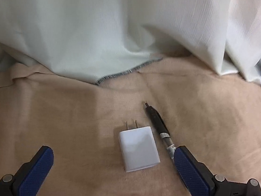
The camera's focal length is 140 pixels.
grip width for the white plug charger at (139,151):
4.0 centimetres.
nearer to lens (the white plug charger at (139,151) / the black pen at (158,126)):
The white plug charger.
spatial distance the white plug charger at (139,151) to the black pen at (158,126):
5.0 centimetres.
